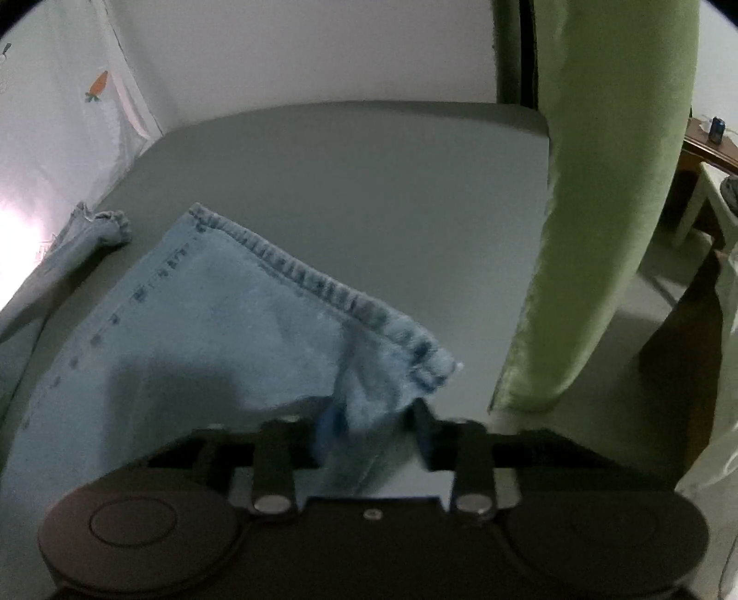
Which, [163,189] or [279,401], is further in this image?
[163,189]

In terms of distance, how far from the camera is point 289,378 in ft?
0.588

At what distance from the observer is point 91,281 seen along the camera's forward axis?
307 mm

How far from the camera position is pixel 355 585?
1.48 inches

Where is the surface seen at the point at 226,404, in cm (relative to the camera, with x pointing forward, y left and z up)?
(17.6, 8.4, -4.7)

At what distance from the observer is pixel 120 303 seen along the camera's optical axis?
23.5cm

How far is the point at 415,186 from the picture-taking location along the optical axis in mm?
261

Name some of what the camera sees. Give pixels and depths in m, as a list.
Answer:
- jeans (208, 323): 0.210 m
- bed (369, 185): 0.274 m
- green curtain (600, 185): 0.291 m

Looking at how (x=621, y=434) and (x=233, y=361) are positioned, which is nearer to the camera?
(x=233, y=361)

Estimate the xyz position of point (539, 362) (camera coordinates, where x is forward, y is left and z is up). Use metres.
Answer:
(0.609, -0.317, -0.081)

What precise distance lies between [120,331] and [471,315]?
261mm

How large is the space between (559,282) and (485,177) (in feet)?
0.845

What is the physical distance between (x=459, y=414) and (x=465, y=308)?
0.062m

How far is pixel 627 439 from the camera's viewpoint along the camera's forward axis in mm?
730

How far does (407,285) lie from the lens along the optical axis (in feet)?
0.669

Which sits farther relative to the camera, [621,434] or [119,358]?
[621,434]

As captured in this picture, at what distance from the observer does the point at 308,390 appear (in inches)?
6.84

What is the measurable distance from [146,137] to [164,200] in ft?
1.249
